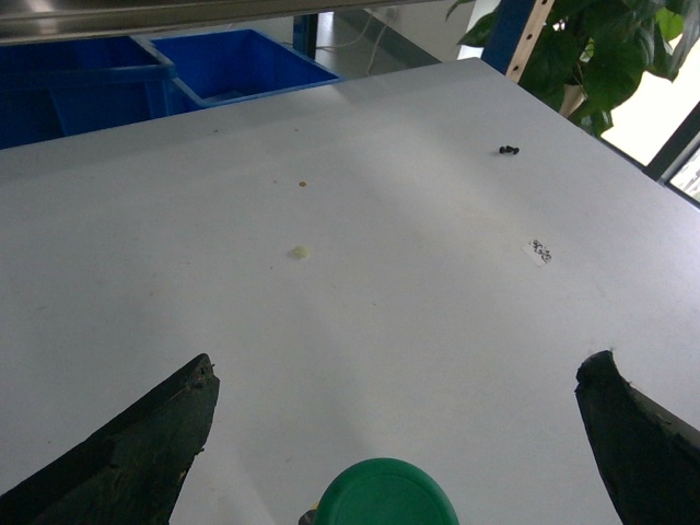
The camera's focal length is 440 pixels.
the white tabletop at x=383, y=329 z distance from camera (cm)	28.3
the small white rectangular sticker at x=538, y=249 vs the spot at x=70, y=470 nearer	spot at x=70, y=470
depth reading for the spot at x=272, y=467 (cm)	21.8
